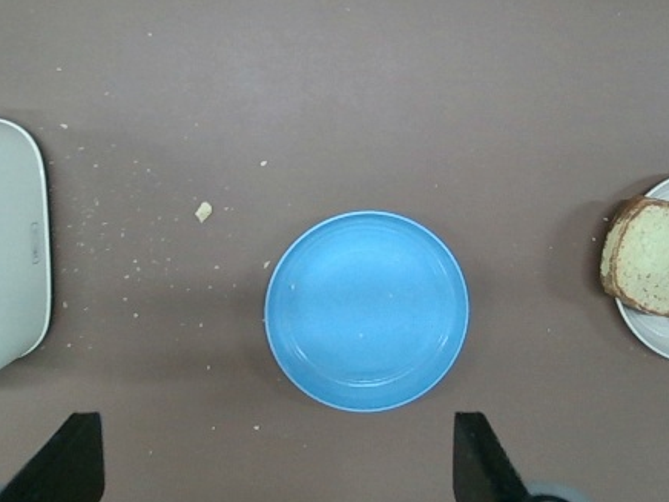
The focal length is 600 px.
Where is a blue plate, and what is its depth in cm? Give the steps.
Location: (365, 300)
Edge pixels: (266, 311), (467, 311)
Span in the image = 467 - 266 = 201 px
True span ~ 19.6 cm
Distance = focal length * true span / span in the image = 600 * 19.6 / 201 = 58.5 cm
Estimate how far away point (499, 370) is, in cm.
60.9
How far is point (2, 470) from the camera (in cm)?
59.5
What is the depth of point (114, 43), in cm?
57.2
